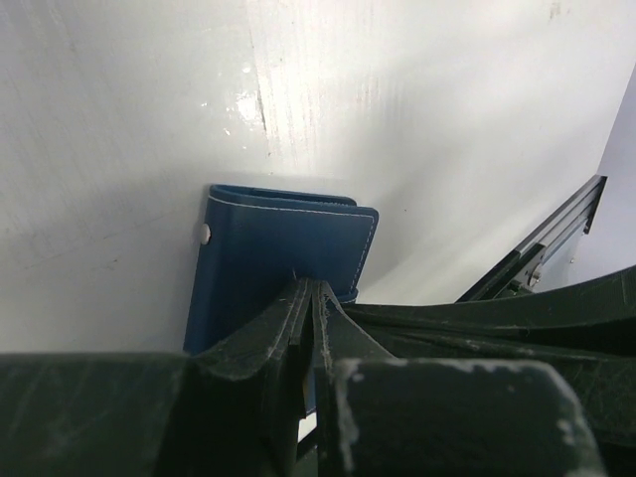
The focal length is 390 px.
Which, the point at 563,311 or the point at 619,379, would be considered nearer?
the point at 619,379

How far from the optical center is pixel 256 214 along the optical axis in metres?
0.131

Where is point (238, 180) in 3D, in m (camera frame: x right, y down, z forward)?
(-0.029, -0.021, 0.132)

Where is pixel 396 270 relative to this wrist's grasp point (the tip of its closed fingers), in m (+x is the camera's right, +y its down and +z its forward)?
(0.049, 0.001, 0.083)

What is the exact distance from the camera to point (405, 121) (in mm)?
184

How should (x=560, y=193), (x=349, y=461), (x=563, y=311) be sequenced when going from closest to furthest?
(x=349, y=461) → (x=563, y=311) → (x=560, y=193)

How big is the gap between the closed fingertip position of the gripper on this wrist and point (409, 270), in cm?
11.3

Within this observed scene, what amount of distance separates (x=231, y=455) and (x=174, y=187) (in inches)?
3.55

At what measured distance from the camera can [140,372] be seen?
0.110 feet

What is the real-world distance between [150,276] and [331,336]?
6.7 cm

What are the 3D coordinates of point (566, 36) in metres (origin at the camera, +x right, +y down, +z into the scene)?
(0.175, -0.148, 0.275)

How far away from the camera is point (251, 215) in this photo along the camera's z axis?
0.130m

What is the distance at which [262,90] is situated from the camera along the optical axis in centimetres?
12.5

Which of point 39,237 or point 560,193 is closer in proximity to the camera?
point 39,237

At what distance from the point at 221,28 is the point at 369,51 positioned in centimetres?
6.4

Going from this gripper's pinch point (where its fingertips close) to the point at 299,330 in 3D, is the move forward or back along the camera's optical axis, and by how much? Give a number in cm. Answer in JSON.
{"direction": "back", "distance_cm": 5.6}

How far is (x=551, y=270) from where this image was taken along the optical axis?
530 millimetres

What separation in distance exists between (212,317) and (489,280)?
0.963 feet

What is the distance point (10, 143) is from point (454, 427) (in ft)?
0.343

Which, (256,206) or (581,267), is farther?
(581,267)

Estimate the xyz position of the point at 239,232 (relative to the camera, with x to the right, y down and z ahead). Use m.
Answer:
(-0.027, -0.003, 0.130)

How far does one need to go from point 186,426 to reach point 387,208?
178mm

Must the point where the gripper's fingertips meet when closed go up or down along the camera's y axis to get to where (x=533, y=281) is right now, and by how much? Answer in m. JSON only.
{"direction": "down", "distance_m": 0.029}

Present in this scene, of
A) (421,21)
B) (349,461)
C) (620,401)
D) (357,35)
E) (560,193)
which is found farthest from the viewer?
(560,193)

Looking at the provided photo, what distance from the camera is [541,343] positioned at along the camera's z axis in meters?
0.121

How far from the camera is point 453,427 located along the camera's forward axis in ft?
0.101

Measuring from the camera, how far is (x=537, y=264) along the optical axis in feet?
1.418
